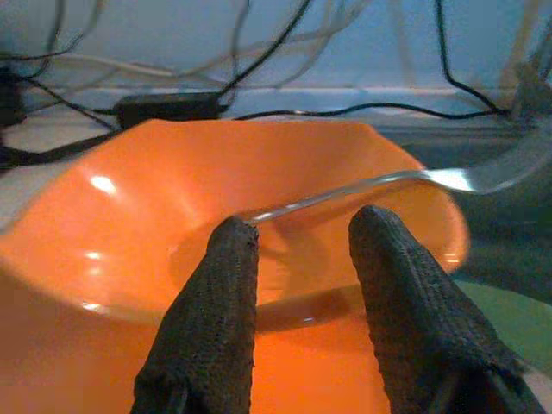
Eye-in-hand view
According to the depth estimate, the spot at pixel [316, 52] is 0.455m from the camera.
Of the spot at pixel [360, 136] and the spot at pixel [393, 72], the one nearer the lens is the spot at pixel [360, 136].
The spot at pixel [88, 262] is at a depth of 0.163m.
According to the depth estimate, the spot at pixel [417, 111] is 0.485m from the camera.
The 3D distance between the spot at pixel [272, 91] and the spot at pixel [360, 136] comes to 0.300m.
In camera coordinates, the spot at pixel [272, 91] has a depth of 0.481m.
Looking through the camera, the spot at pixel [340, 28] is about 0.436m away.
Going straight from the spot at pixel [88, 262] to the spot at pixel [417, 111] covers 0.458m.
